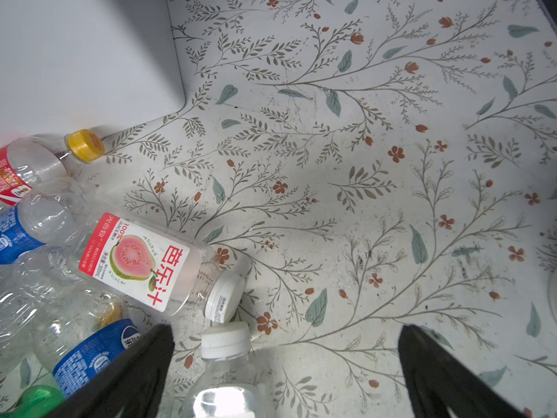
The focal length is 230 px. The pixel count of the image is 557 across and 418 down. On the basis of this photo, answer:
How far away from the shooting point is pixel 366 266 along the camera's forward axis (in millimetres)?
222

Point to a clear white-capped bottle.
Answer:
[226,365]

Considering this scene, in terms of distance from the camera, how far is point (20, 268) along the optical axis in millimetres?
203

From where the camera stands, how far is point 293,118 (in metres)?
0.27

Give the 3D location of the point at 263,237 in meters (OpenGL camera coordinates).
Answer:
(-0.015, -0.027, -0.242)

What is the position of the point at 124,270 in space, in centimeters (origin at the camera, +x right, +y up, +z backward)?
(-13.0, -4.8, -20.4)

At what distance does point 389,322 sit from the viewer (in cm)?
20.9

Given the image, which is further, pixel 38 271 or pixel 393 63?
pixel 393 63

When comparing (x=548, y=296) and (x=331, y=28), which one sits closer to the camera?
(x=548, y=296)

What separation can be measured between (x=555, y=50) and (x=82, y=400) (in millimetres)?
450

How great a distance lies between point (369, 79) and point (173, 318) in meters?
0.32

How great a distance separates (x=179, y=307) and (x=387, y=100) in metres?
0.29

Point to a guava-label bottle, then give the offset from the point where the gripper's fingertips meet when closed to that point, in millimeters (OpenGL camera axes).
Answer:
[137,260], offset (-121, 8, -108)

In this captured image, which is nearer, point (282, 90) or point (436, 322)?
point (436, 322)

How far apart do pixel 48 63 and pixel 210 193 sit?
163 mm

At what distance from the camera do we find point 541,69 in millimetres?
242

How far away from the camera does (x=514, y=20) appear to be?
0.26 meters

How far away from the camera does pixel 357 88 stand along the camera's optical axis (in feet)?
0.88

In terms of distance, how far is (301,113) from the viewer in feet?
0.88
